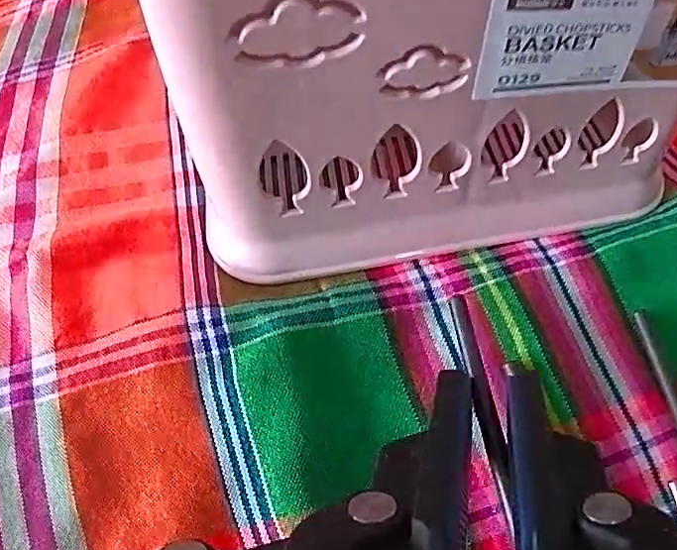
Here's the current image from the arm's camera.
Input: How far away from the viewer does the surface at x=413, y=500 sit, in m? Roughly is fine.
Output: Looks like 0.08 meters.
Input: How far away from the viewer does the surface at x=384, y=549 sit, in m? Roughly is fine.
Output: Looks like 0.08 meters.
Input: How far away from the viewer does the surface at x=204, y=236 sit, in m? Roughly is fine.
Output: Looks like 0.18 meters.
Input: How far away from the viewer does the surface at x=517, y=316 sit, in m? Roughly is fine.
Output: Looks like 0.16 meters.
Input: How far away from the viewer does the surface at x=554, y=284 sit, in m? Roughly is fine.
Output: Looks like 0.16 meters.
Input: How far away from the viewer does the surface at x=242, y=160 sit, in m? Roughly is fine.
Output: Looks like 0.14 meters.
